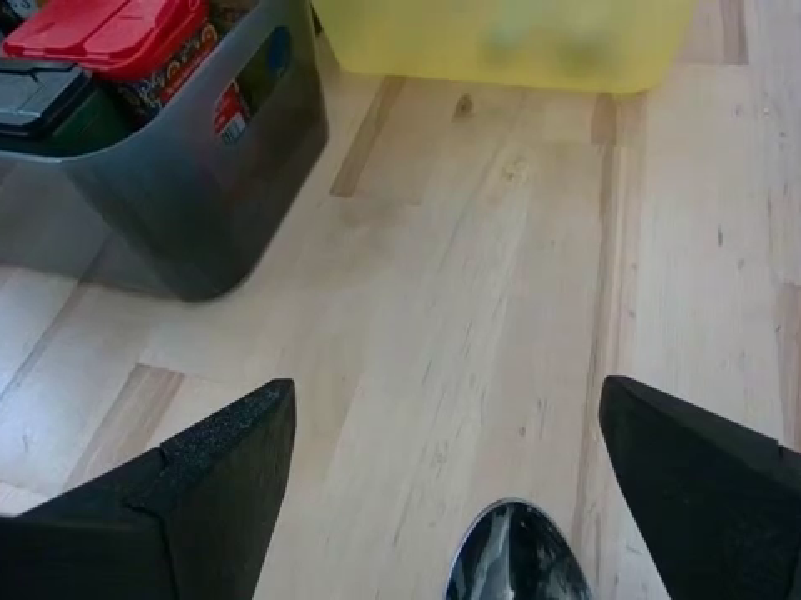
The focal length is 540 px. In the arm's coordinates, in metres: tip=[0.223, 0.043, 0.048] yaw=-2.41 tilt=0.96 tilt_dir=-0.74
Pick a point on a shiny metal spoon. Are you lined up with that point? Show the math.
Shiny metal spoon: pixel (516, 564)
Going straight down, the gripper lands at: (466, 489)
Error right in the picture ≈ 0.012 m
Error up in the picture ≈ -0.024 m
Picture right, in the arm's axes = (cos(yaw), sin(yaw)) = (cos(-2.41), sin(-2.41)) = (-0.744, -0.668)
Picture up, in the arm's axes = (-sin(yaw), cos(yaw)) = (0.668, -0.744)
Move = error right · picture right + error up · picture up = 0.012 · (-0.744, -0.668) + (-0.024) · (0.668, -0.744) = (-0.025, 0.010) m
Goal = tip + move = (0.223, 0.043) + (-0.025, 0.010) = (0.198, 0.053) m
Distance to move = √((-0.025)² + 0.010²) = 0.027 m
Lined up (within 0.02 m)? 0.027 ≥ 0.02, so no
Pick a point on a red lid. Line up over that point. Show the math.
Red lid: pixel (119, 35)
Going straight down, the gripper lands at: (466, 489)
Error right in the picture ≈ -0.099 m
Error up in the picture ≈ 0.125 m
Picture right, in the arm's axes = (cos(yaw), sin(yaw)) = (cos(-2.41), sin(-2.41)) = (-0.744, -0.668)
Picture up, in the arm's axes = (-sin(yaw), cos(yaw)) = (0.668, -0.744)
Move = error right · picture right + error up · picture up = -0.099 · (-0.744, -0.668) + 0.125 · (0.668, -0.744) = (0.157, -0.027) m
Goal = tip + move = (0.223, 0.043) + (0.157, -0.027) = (0.380, 0.016) m
Distance to move = √(0.157² + (-0.027)²) = 0.159 m
Lined up already (within 0.02 m)? 0.159 ≥ 0.02, so no
